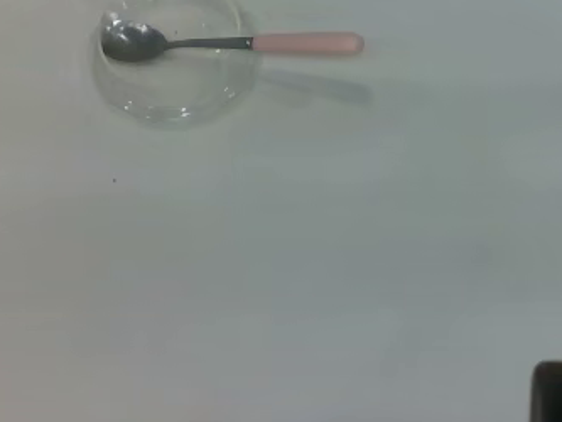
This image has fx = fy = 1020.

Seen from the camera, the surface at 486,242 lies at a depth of 0.494 metres.
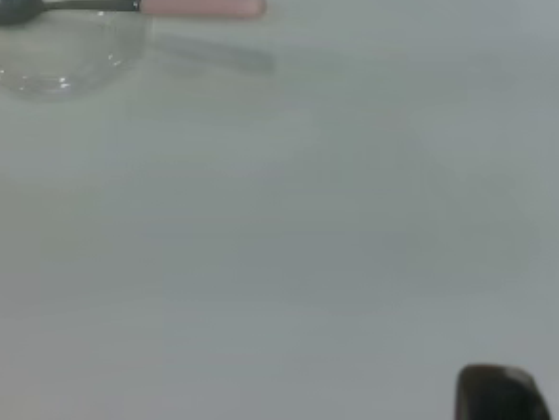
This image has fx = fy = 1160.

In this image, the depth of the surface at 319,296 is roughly 0.487 metres.
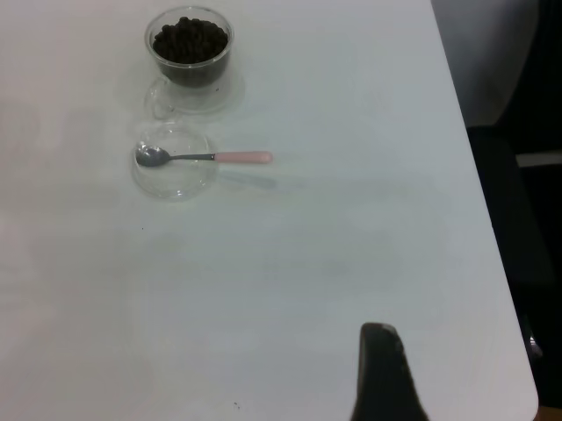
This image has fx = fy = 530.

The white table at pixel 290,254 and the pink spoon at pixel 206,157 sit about 0.133 metres from each other.
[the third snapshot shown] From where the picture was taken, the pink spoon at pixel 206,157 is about 0.541 metres away.
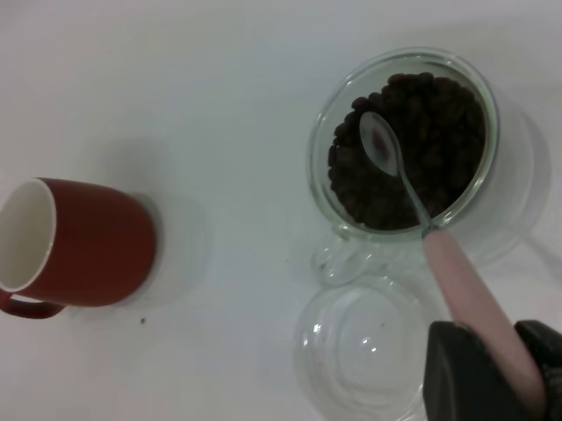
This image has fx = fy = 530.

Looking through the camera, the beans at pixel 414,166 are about 0.238 metres away.
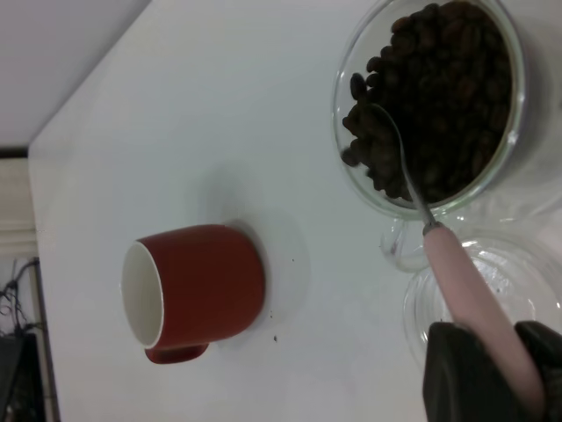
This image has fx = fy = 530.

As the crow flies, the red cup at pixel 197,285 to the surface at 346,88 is 0.198 metres.
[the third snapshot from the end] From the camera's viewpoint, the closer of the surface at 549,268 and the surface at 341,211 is the surface at 341,211.
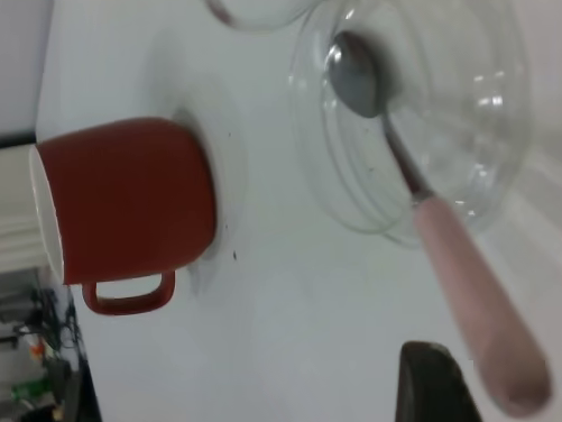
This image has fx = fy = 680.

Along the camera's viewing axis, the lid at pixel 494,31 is 0.184 metres out.
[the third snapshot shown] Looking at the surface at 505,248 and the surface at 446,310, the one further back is the surface at 505,248.
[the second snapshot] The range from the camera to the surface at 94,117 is 0.516 metres.
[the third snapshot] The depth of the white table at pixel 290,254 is 0.500 metres.
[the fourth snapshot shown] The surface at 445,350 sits 0.109 metres from the camera.
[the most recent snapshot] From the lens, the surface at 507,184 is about 0.190 metres away.
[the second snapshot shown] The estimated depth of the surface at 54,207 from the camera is 0.498 metres.
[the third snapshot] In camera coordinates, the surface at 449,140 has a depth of 0.570 metres.
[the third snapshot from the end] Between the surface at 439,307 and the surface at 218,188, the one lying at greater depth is the surface at 218,188.
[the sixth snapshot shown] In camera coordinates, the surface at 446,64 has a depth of 0.201 metres.
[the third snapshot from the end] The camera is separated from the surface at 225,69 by 0.412 metres.
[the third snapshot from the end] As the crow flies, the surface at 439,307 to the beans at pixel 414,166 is 0.091 metres.
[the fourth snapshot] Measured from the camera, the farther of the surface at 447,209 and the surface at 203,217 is the surface at 203,217.
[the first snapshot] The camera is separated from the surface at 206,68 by 0.538 metres.
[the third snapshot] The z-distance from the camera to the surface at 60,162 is 0.532 metres.
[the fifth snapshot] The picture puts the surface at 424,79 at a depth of 0.210 metres.
